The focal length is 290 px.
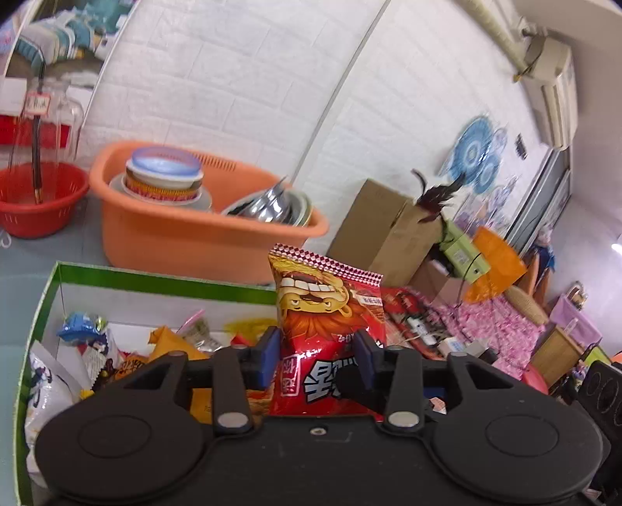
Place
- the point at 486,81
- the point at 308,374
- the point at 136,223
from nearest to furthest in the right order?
the point at 308,374
the point at 136,223
the point at 486,81

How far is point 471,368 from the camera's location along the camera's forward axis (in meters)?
0.082

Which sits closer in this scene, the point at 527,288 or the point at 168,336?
the point at 168,336

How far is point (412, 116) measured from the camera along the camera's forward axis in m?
0.685

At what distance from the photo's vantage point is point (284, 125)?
1.742 feet

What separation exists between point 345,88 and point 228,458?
0.644 metres

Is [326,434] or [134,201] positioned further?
[134,201]

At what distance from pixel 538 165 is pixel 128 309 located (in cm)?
219.0

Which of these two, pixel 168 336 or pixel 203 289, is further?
pixel 203 289

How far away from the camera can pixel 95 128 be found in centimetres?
32.8

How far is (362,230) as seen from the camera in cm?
74.8

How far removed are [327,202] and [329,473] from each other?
2.331 feet

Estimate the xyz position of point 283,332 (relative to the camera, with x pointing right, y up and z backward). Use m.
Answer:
(-0.018, -0.033, -0.142)

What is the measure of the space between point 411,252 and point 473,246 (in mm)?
243

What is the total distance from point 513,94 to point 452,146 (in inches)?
19.18

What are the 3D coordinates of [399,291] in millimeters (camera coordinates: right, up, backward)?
(237, -73, -830)

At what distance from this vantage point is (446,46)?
572 mm

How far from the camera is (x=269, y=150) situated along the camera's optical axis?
551mm

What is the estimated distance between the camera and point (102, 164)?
0.260m

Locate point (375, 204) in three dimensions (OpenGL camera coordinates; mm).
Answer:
(144, 159, -719)

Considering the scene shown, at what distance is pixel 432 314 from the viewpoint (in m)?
0.813

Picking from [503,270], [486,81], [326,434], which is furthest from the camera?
[503,270]

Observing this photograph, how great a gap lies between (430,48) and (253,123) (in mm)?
518
